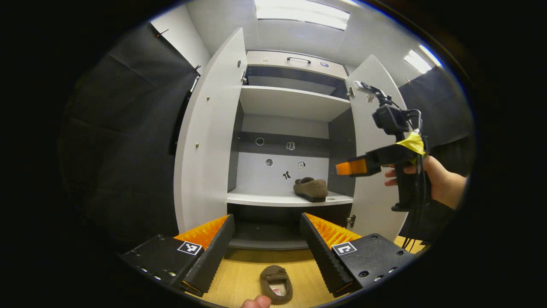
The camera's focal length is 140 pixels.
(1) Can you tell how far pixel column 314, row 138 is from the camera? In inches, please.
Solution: Approximately 26.6 inches.
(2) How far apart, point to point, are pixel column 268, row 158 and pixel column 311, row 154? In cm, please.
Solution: Approximately 21.9 centimeters.
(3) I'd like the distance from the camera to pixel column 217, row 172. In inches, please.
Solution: Approximately 11.6 inches.
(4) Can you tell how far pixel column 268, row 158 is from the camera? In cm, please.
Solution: Approximately 65.9 centimeters.
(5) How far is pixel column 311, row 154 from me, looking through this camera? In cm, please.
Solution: Approximately 67.4 centimeters.
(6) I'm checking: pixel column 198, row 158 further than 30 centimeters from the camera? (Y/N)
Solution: N.
